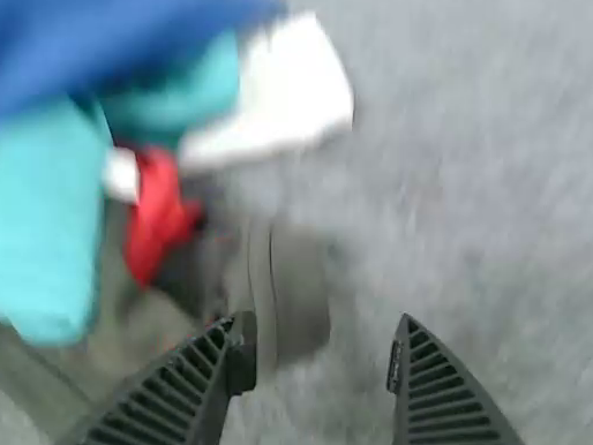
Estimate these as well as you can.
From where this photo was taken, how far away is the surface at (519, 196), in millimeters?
245 mm
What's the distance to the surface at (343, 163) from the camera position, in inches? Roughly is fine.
10 in
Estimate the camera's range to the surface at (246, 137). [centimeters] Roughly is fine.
26 cm
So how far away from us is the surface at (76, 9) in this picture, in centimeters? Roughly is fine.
17 cm
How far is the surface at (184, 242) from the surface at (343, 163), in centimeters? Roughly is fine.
9 cm
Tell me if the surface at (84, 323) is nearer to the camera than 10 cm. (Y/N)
N
